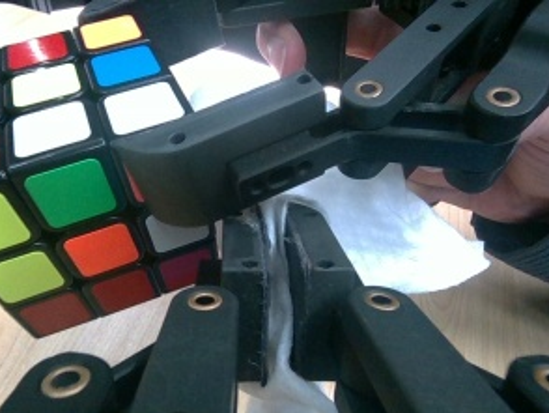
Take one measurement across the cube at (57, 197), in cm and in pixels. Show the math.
Real size ≈ 6.4 cm
Endpoints: (17, 43), (89, 320)
Size in the image = sqrt((89 - 17)^2 + (320 - 43)^2) = 286 px
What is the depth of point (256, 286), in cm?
8.9
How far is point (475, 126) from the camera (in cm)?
6.2
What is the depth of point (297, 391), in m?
0.097
